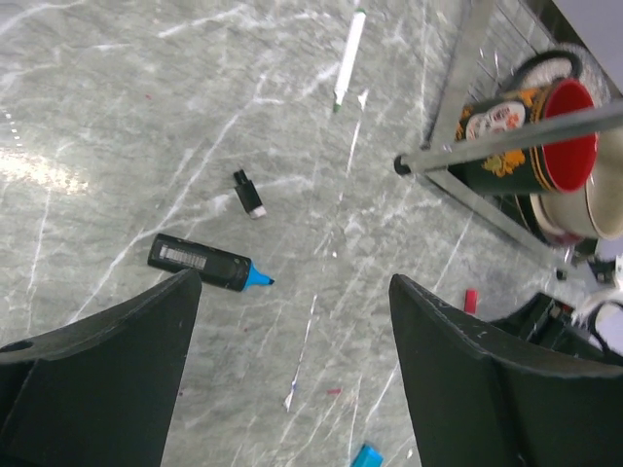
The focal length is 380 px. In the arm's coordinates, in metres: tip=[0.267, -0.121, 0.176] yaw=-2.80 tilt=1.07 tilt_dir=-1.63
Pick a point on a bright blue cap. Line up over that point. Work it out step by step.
Bright blue cap: pixel (256, 277)
Where the gripper would land: (175, 268)
Gap right in the picture ≈ 0.059 m
Gap up in the picture ≈ -0.007 m
Picture right, in the arm's axes = (cos(yaw), sin(yaw)) = (cos(-2.80), sin(-2.80)) = (-0.942, -0.335)
Picture up, in the arm's axes = (-sin(yaw), cos(yaw)) = (0.335, -0.942)
Move = gap right × picture right + gap up × picture up = 0.059 × (-0.942, -0.335) + (-0.007) × (0.335, -0.942) = (-0.058, -0.013) m
Target = tip + move = (0.267, -0.121) + (-0.058, -0.013) = (0.209, -0.134) m
Length of the move = √((-0.058)² + (-0.013)²) = 0.059 m
Lined up already (within 0.02 m)? 0.059 ≥ 0.02, so no
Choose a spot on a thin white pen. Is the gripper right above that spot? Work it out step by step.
Thin white pen: pixel (357, 21)
Where the gripper would land: (175, 268)
Gap right in the picture ≈ 0.166 m
Gap up in the picture ≈ 0.247 m
Picture right, in the arm's axes = (cos(yaw), sin(yaw)) = (cos(-2.80), sin(-2.80)) = (-0.942, -0.335)
Picture up, in the arm's axes = (-sin(yaw), cos(yaw)) = (0.335, -0.942)
Move = gap right × picture right + gap up × picture up = 0.166 × (-0.942, -0.335) + 0.247 × (0.335, -0.942) = (-0.074, -0.288) m
Target = tip + move = (0.267, -0.121) + (-0.074, -0.288) = (0.193, -0.409) m
Length of the move = √((-0.074)² + (-0.288)²) = 0.297 m
Lined up (within 0.02 m)? 0.297 ≥ 0.02, so no
